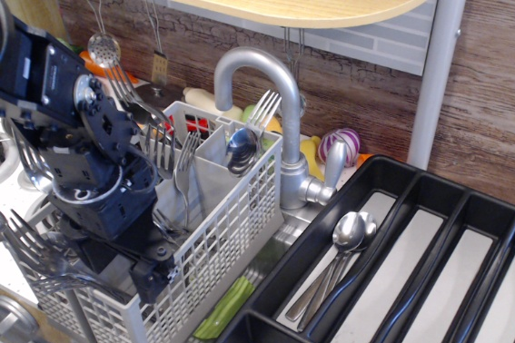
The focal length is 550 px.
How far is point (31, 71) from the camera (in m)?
0.240
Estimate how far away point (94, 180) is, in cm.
31.1
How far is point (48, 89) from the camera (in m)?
0.243
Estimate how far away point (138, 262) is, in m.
0.359
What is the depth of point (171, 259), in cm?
37.7
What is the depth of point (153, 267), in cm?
36.0
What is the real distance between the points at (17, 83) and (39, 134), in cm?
8.2
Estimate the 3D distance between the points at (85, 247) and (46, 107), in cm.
17.0
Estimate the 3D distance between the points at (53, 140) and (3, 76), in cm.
8.0
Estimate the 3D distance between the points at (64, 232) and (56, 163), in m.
0.089
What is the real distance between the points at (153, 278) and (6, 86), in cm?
17.2
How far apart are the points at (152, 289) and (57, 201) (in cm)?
8.7
